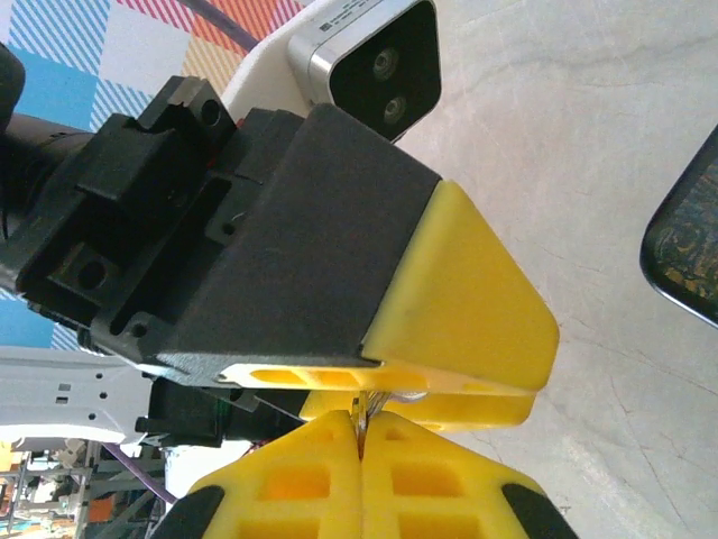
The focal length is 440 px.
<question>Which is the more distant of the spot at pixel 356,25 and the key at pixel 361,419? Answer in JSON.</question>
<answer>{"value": "spot at pixel 356,25"}</answer>
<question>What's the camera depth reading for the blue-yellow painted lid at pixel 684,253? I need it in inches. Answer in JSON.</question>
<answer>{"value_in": 4.2}</answer>
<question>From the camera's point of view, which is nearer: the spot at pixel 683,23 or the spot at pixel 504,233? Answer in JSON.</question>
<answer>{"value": "spot at pixel 683,23"}</answer>
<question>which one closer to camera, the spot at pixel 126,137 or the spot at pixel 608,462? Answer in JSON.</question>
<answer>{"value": "spot at pixel 126,137"}</answer>
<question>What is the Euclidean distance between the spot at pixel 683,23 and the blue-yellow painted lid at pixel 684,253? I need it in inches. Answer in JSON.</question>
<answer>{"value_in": 6.2}</answer>
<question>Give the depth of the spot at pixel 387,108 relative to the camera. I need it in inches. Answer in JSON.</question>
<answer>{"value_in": 5.8}</answer>
